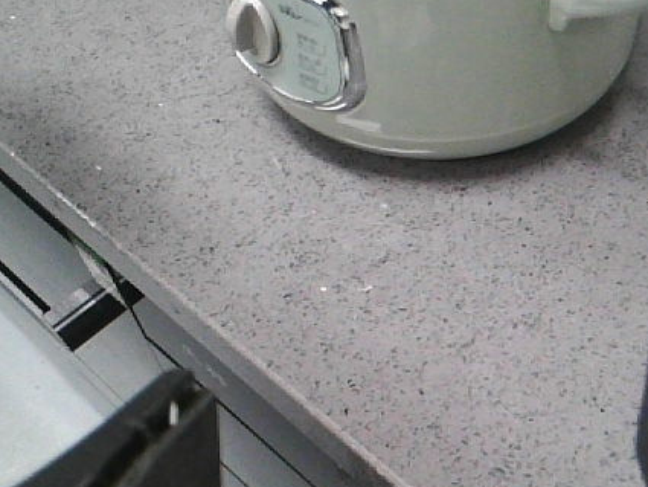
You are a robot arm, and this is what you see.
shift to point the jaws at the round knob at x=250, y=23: Left 8.5 centimeters / up 2.7 centimeters
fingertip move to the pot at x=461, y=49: Right 1.9 centimeters / up 1.8 centimeters / forward 26.1 centimeters
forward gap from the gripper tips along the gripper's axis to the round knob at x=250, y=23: 28.7 centimeters
